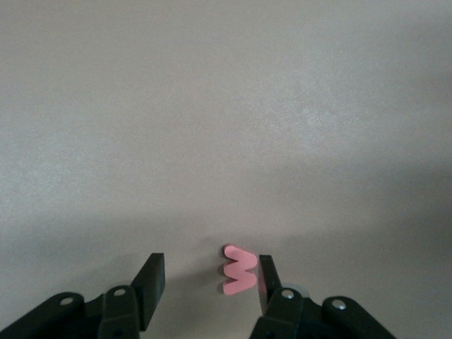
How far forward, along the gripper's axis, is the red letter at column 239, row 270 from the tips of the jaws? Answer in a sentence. Ignoring sideways offset, the red letter at column 239, row 270 is ahead of the fingertips along the approach axis by 3.3 cm.
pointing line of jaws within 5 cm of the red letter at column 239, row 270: yes
